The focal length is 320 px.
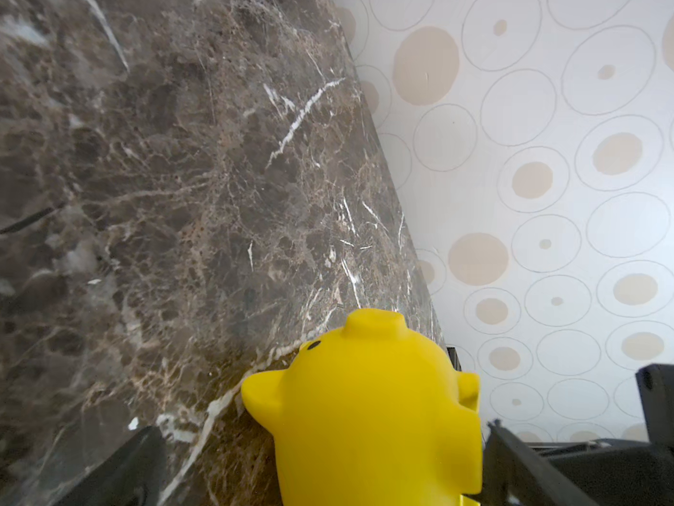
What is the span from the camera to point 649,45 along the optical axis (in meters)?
0.457

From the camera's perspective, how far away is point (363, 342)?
0.500 ft

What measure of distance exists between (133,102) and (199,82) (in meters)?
0.053

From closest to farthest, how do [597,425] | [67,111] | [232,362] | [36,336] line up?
[36,336] < [67,111] < [232,362] < [597,425]

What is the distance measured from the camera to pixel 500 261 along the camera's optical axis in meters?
0.623

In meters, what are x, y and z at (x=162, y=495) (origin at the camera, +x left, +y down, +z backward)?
(0.068, 0.088, -0.119)

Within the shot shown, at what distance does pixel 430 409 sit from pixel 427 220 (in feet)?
1.770

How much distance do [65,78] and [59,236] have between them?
0.201 ft

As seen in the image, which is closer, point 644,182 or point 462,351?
point 644,182

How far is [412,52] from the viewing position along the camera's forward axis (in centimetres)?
54.0

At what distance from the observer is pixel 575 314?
619 millimetres

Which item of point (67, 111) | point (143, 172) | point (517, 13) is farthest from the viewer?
point (517, 13)

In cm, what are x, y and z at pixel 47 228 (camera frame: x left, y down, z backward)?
(10.0, -0.8, -10.7)

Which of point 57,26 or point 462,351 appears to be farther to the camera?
point 462,351

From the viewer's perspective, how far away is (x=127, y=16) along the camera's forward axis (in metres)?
0.156

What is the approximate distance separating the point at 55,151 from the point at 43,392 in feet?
0.259

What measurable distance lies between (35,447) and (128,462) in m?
0.044

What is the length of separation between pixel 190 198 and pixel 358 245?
216 mm

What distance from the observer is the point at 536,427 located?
0.737m

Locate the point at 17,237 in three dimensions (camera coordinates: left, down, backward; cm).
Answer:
(10.3, -0.5, -9.9)

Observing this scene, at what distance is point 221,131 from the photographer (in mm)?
199

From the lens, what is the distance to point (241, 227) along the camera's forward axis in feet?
0.639

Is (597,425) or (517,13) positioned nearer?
(517,13)
